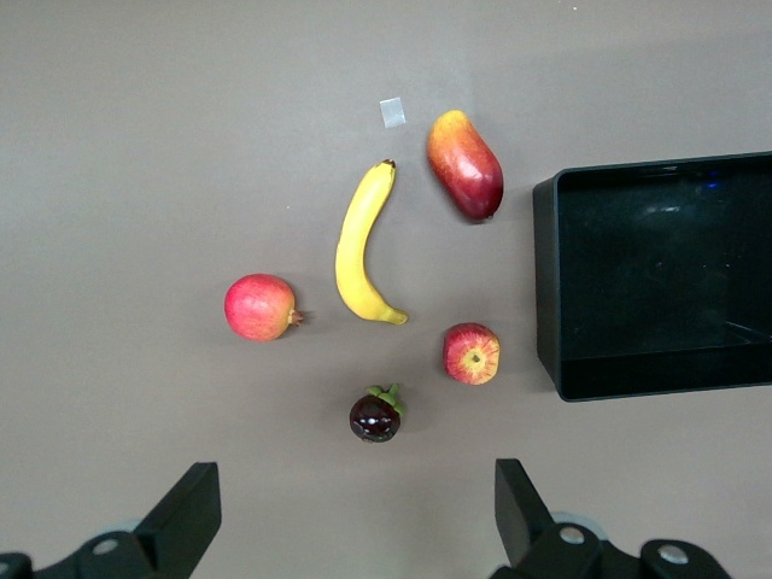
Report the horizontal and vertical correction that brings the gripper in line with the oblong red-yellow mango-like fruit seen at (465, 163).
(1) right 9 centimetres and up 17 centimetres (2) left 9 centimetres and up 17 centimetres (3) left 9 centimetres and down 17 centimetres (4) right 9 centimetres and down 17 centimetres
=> 1
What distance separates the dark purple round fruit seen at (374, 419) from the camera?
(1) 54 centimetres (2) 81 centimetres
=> 1
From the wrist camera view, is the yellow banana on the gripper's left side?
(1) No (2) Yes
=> 2
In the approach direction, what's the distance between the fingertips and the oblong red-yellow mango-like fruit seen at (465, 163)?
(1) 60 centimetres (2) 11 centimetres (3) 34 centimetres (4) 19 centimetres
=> 3
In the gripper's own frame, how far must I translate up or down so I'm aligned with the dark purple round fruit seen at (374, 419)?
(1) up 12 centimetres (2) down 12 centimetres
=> 2
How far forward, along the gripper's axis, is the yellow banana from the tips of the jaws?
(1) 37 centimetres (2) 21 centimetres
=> 1
